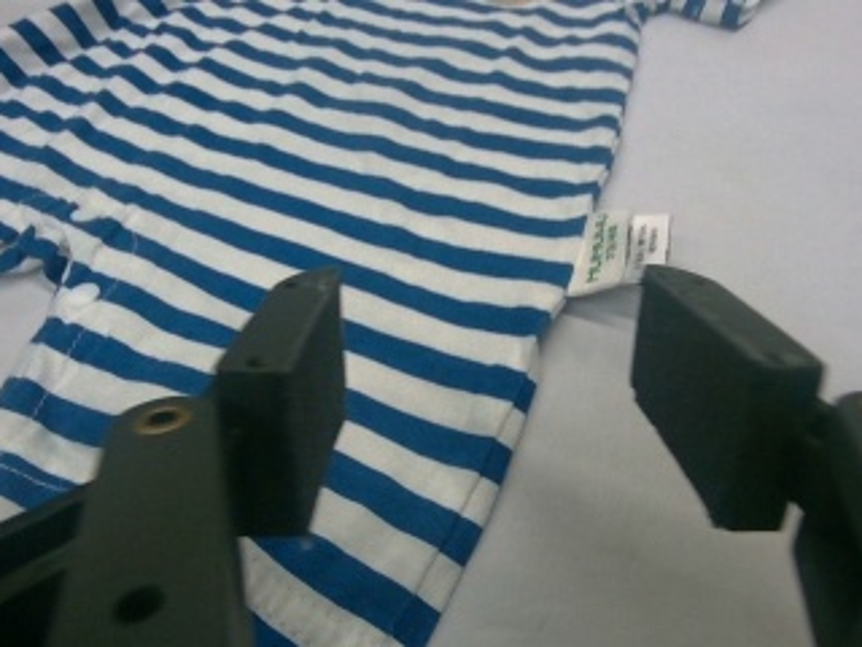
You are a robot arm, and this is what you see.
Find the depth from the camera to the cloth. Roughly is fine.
approx. 21 centimetres
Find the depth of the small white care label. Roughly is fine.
approx. 16 centimetres
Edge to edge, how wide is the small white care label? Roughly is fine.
approx. 2 centimetres
